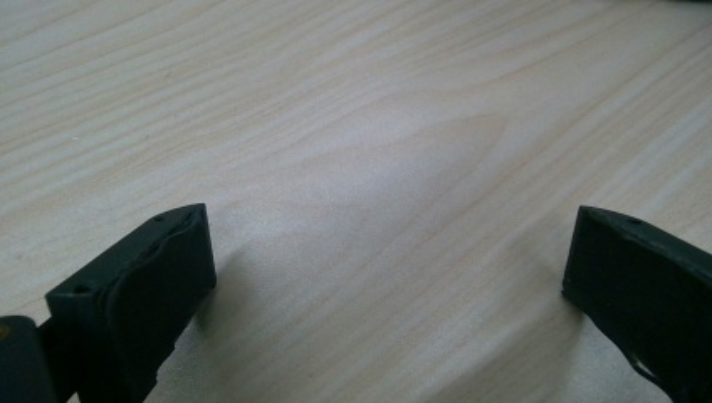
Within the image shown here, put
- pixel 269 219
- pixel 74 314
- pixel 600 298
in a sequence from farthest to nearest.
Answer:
pixel 269 219 → pixel 600 298 → pixel 74 314

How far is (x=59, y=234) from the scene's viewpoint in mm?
103

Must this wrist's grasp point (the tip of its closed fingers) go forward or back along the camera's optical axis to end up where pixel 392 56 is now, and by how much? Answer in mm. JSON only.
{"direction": "forward", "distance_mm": 19}

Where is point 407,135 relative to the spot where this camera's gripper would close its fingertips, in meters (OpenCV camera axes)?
(0.007, -0.029, 0.004)

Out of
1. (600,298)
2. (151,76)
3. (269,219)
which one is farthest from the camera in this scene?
(151,76)

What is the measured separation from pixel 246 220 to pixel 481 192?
69 millimetres

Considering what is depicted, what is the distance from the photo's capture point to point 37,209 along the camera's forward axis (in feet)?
0.351

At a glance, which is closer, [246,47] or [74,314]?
[74,314]

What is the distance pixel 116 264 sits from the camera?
0.060 metres

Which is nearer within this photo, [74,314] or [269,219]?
[74,314]

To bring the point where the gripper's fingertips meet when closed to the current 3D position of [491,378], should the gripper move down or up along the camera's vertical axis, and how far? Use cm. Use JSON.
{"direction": "down", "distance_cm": 3.5}

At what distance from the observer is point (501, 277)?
9.7 centimetres

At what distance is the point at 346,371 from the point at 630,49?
0.148 meters

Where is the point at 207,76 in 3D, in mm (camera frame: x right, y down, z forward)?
(-53, -45, 129)

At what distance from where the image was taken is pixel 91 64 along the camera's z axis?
0.132 m

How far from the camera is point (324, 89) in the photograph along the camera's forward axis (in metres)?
0.126

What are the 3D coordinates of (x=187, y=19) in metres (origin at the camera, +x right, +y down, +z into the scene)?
(-0.066, -0.072, 0.142)

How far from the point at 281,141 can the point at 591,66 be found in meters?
0.113

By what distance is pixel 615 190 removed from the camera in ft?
0.352

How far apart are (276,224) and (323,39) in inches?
2.97

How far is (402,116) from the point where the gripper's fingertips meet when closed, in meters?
0.037

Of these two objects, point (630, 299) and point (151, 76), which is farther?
point (151, 76)

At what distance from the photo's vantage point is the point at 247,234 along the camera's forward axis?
0.337ft

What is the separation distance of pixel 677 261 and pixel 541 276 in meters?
0.038

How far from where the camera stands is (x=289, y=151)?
4.52 inches

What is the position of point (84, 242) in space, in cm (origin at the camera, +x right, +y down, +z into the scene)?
(-7.7, 1.2, 10.2)

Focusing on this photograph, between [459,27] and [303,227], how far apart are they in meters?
0.098
